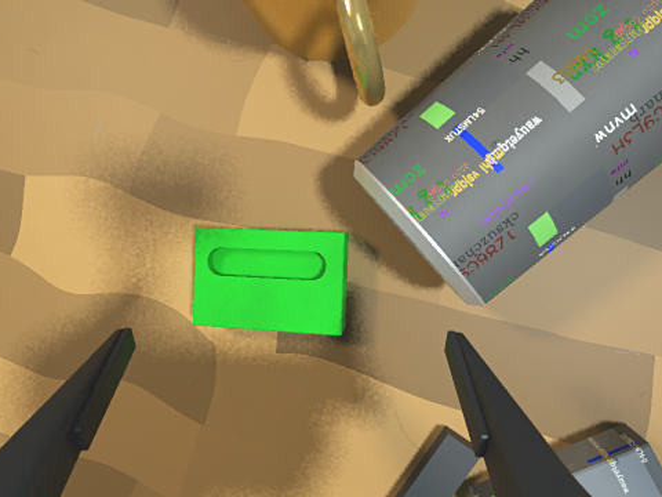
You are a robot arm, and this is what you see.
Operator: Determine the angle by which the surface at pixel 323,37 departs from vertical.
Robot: 2 deg.
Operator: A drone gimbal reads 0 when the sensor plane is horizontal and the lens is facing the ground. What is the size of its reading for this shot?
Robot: 7 deg.
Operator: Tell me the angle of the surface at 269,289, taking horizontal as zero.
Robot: 0 deg.
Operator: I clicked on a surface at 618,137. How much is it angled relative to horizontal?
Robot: 27 deg.
